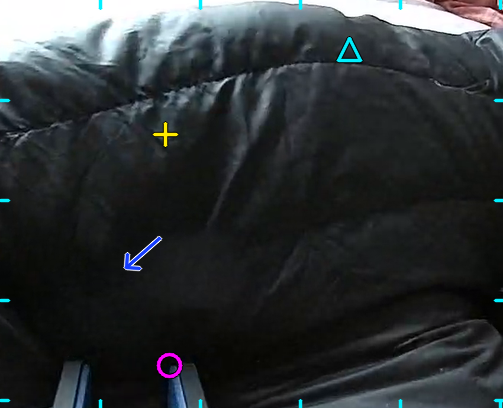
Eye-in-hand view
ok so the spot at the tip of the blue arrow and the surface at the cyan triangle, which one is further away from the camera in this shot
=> surface at the cyan triangle
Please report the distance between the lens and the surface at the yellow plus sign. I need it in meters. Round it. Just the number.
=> 0.12
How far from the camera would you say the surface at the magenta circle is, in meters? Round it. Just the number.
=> 0.12
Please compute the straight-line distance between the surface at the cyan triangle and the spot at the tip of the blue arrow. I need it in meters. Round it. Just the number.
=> 0.10
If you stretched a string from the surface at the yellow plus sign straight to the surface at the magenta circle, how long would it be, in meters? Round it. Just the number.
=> 0.06
